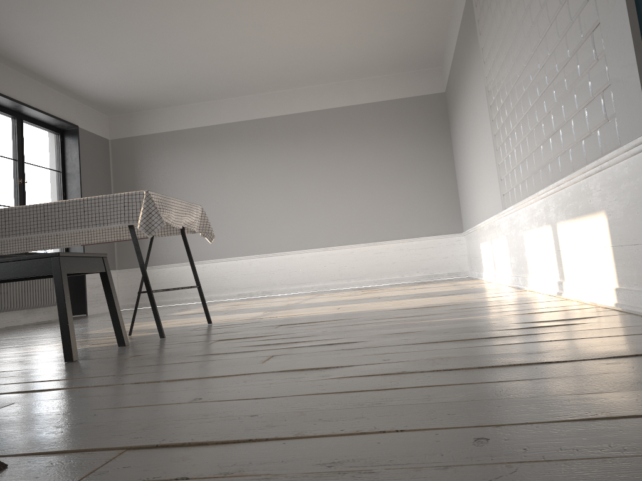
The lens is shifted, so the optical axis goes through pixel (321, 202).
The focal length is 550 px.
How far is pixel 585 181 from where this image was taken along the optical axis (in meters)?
2.47

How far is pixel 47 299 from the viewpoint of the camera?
6984mm

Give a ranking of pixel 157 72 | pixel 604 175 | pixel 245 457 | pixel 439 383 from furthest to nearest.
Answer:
pixel 157 72 > pixel 604 175 > pixel 439 383 > pixel 245 457

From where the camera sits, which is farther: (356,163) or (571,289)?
(356,163)

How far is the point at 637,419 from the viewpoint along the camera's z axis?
2.67ft

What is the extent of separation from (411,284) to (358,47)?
119 inches

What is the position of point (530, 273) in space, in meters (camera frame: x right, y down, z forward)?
(1.44, 0.49, 3.82)

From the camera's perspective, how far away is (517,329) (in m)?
1.90

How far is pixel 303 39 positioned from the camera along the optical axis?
6.56 m

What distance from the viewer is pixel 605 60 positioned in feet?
6.69

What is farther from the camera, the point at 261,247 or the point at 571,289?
the point at 261,247

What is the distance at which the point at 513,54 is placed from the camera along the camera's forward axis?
11.3 feet

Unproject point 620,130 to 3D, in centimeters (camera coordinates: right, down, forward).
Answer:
(107, -26, 198)

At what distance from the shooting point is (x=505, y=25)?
357cm

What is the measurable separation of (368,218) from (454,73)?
2345mm

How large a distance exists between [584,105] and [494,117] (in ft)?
6.67

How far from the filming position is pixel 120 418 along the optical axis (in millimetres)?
1166

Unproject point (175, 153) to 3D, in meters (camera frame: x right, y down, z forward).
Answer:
(-2.21, -0.74, 8.43)

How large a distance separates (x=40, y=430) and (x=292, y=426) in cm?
55

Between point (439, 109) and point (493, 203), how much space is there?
10.5ft

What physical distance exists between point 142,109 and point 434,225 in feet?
15.5

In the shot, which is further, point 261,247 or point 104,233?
point 261,247

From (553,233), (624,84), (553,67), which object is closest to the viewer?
(624,84)
